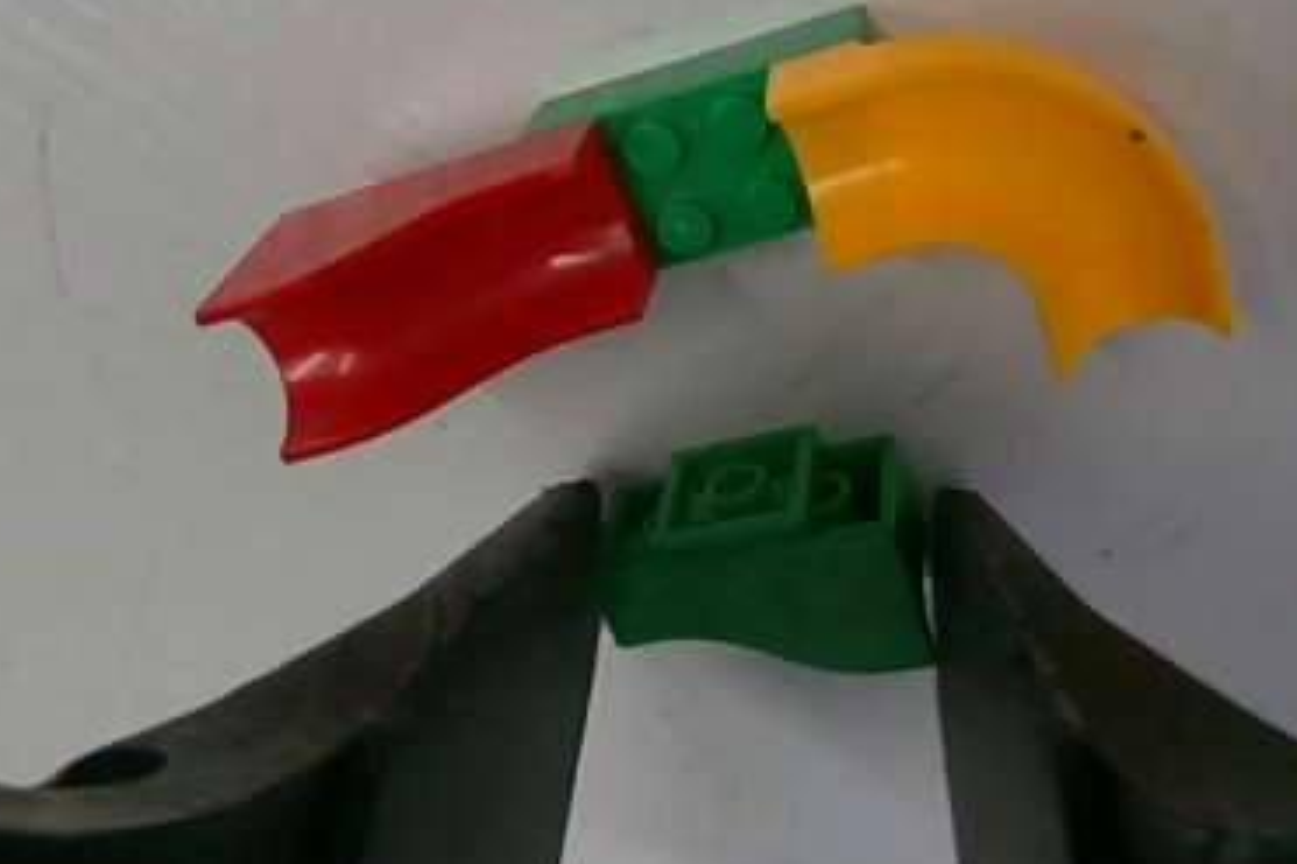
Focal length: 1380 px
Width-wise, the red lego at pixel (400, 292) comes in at 1.9 cm.
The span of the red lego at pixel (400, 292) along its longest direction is 3.3 cm.
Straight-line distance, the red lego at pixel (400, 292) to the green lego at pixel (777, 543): 4.4 cm.
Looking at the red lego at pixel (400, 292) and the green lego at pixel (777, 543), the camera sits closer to the red lego.
